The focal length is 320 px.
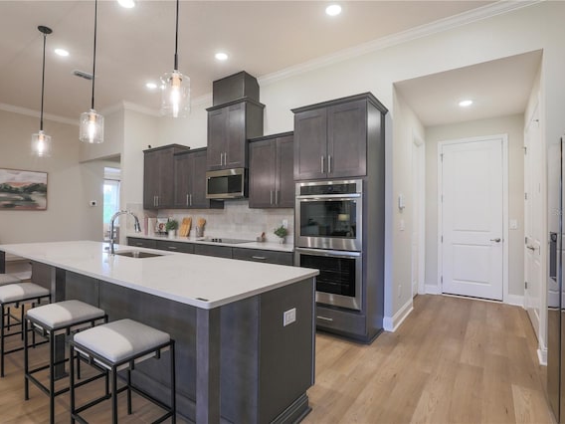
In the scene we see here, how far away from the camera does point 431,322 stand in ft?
12.4

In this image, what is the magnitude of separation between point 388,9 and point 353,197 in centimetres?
174

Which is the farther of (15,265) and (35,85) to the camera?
(15,265)

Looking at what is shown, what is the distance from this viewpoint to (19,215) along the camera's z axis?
5.60 metres

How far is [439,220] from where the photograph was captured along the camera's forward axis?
5083 mm

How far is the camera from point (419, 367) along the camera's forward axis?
2.69 meters

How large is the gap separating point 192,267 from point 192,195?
306cm

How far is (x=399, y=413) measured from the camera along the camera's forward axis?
81.6 inches

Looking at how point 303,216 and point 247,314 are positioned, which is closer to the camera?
point 247,314

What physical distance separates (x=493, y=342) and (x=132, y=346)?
131 inches

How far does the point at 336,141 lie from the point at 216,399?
2583 millimetres

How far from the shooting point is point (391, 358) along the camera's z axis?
112 inches

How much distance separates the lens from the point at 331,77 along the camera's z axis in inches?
154

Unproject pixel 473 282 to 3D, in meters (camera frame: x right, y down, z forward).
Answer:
(2.79, 1.03, 4.82)

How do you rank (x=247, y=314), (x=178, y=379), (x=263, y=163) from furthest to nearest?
(x=263, y=163) → (x=178, y=379) → (x=247, y=314)

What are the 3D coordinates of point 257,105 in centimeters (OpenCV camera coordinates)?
(-35, -146, 438)

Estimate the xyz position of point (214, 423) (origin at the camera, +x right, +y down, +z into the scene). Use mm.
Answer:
(-287, 885, 1332)

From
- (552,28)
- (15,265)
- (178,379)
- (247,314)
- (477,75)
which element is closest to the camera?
(247,314)

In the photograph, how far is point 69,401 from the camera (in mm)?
2103

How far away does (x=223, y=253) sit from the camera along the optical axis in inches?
157

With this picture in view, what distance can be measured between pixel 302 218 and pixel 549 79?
7.84 ft

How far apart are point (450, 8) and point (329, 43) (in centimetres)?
116

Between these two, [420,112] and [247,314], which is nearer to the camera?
[247,314]
